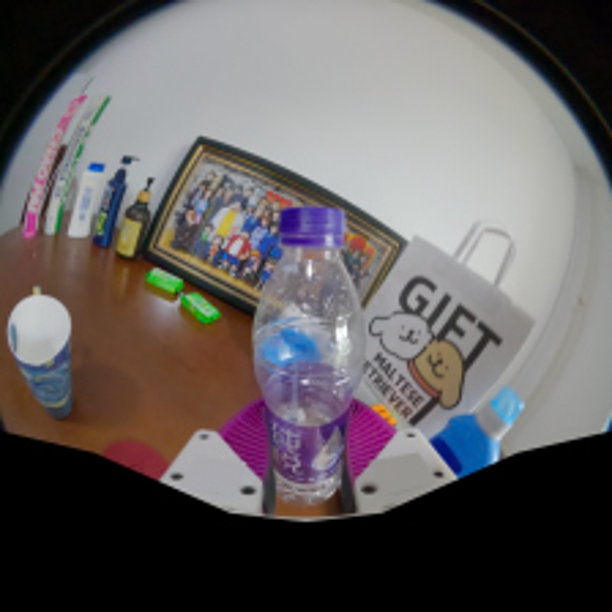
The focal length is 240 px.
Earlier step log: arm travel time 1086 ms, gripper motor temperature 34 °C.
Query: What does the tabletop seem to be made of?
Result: Brown wood
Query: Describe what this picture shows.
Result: A wrist or gripper camera view of a wooden table with a clear purple-capped bottle in front, and a framed group photo, a gift bag, a cup, small green packets and several other bottles around it.
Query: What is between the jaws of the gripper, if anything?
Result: A clear plastic bottle with a purple cap
Query: Please report the distance between the lens and the white gift bag @ (x=452, y=323).
Result: Around 35.6 cm.
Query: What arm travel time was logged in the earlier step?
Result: 1086 ms
Query: Which sits closer to the camera, the spot at pixel (x=124, y=247) or the spot at pixel (x=427, y=413), in this frame?
Result: The spot at pixel (x=427, y=413).
